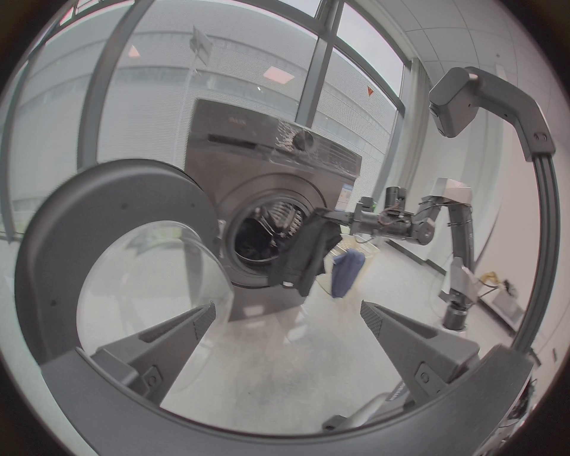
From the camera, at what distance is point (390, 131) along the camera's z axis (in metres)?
1.565

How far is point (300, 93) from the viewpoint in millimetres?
1019

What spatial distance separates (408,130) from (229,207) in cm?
227.7

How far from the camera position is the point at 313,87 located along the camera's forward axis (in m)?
0.957

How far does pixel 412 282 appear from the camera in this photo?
132.7 centimetres

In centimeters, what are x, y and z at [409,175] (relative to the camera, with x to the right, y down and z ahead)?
(173.0, -72.4, 170.5)

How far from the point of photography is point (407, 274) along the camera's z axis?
4.842 ft

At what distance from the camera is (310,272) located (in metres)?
0.375

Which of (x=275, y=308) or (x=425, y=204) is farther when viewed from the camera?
(x=275, y=308)

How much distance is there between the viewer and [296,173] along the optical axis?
43.7cm

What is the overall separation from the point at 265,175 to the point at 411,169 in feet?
7.493

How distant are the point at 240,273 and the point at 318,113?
1.389m

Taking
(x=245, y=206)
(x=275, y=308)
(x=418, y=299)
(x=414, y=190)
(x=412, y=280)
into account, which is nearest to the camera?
(x=245, y=206)

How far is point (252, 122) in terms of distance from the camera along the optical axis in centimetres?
32.0

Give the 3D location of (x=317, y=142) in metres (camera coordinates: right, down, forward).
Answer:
(0.096, -0.254, 0.417)

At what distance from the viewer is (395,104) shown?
1355mm

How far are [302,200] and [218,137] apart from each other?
1.012 ft

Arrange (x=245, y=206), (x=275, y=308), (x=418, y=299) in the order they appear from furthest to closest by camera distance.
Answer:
(x=418, y=299), (x=275, y=308), (x=245, y=206)

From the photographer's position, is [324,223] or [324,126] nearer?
[324,223]

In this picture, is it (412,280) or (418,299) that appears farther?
(412,280)

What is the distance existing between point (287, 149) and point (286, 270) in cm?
31.9

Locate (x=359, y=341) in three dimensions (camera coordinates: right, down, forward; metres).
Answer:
(0.359, 0.548, 0.592)

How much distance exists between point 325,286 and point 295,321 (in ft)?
1.030
